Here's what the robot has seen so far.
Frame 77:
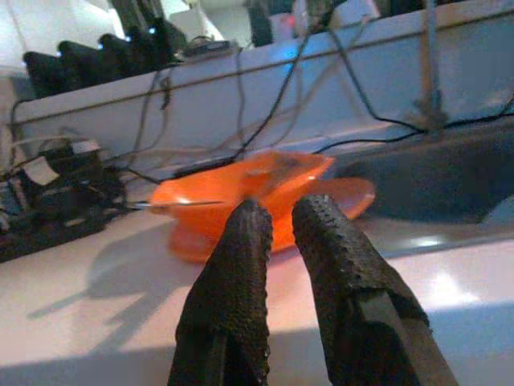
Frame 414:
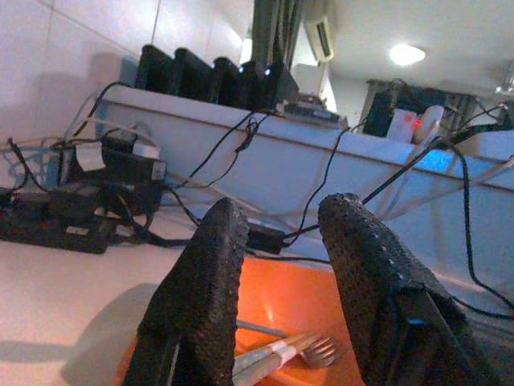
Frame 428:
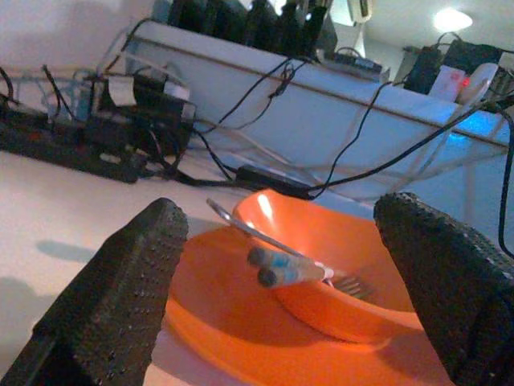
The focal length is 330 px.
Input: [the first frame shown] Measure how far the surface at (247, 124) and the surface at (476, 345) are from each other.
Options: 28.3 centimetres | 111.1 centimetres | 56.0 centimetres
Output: 56.0 centimetres
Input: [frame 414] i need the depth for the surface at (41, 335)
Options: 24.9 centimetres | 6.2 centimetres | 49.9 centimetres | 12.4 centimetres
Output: 24.9 centimetres
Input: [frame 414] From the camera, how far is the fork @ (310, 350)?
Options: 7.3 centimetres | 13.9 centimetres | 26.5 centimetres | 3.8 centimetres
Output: 26.5 centimetres
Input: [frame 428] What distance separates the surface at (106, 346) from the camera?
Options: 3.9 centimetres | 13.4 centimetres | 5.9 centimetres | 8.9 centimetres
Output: 5.9 centimetres
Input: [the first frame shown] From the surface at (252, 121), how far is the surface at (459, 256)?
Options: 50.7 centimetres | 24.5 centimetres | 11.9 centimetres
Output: 50.7 centimetres
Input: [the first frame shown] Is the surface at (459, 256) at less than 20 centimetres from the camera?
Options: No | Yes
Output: No
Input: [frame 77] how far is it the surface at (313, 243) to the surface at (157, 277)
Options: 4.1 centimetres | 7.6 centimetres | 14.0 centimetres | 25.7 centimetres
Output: 25.7 centimetres
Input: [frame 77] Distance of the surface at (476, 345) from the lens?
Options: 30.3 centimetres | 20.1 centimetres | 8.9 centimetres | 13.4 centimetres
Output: 20.1 centimetres
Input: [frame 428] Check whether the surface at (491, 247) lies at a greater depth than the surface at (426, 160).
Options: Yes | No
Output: No
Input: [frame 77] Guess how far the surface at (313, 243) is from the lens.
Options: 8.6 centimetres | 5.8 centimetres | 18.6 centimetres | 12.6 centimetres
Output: 8.6 centimetres
